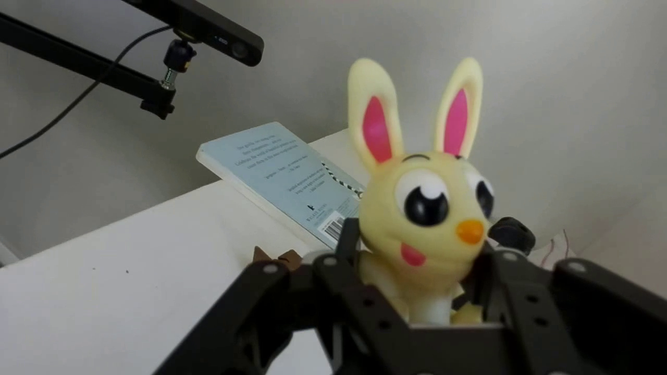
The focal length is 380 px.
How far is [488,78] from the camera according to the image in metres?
0.701

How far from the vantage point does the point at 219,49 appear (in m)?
0.479

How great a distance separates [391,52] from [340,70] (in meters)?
0.106

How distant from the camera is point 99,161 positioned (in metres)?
1.044

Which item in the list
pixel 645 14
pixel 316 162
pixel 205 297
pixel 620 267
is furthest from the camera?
pixel 620 267

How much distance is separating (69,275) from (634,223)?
0.851 metres

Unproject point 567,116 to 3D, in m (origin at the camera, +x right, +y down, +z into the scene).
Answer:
(0.415, -0.133, 0.687)

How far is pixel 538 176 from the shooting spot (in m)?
0.737

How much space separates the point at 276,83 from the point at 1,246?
1.170 metres

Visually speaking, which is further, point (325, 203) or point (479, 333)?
point (325, 203)

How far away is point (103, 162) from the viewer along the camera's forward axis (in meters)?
1.042

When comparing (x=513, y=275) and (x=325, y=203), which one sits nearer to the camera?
(x=513, y=275)

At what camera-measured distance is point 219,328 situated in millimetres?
94

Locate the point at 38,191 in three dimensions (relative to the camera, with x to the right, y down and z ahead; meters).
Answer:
(-0.897, 0.004, 1.154)

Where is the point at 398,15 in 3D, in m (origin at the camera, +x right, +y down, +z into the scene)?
(0.114, -0.323, 0.706)

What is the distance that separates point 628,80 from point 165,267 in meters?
0.756

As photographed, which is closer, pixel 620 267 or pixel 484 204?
pixel 484 204

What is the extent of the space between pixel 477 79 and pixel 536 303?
0.307ft

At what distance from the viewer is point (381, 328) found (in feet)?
0.287

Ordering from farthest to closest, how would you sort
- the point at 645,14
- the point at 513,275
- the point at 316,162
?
the point at 645,14 > the point at 316,162 > the point at 513,275

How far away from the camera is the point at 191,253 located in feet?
0.866

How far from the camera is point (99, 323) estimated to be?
0.646 ft

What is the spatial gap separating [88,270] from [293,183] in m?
0.225
